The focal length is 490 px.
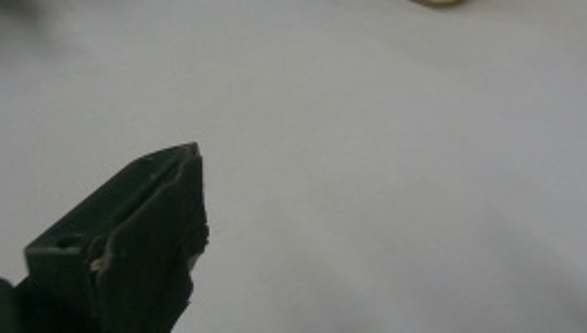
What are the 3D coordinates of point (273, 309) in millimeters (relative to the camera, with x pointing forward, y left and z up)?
(180, 6, -51)

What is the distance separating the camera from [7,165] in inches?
10.24

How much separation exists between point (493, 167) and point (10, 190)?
22.3cm

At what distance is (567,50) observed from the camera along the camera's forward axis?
0.253 m

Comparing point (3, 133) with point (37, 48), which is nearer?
point (3, 133)

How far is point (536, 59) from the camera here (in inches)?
9.92

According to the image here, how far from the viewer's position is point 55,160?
0.841 feet

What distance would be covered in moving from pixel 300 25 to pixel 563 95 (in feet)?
0.534

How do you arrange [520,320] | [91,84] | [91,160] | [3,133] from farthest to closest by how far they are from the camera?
[91,84] > [3,133] > [91,160] > [520,320]

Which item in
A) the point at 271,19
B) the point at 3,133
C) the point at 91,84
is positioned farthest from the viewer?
the point at 271,19

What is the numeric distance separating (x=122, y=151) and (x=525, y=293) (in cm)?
19.4

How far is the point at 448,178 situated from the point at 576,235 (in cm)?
5.5

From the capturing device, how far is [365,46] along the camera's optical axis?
0.284m

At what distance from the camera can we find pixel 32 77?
1.025 feet

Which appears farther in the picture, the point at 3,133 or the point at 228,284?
the point at 3,133

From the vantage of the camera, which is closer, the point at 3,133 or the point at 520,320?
the point at 520,320

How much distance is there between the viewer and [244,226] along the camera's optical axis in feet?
0.683

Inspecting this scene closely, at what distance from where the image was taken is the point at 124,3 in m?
0.365

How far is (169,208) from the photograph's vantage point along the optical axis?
8.1cm

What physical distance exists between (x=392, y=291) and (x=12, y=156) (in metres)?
0.203

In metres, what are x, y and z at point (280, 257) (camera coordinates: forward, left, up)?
(0.195, 0.004, -0.035)

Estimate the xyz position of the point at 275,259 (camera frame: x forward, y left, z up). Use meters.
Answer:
(0.194, 0.006, -0.036)

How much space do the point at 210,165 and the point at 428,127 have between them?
0.105m
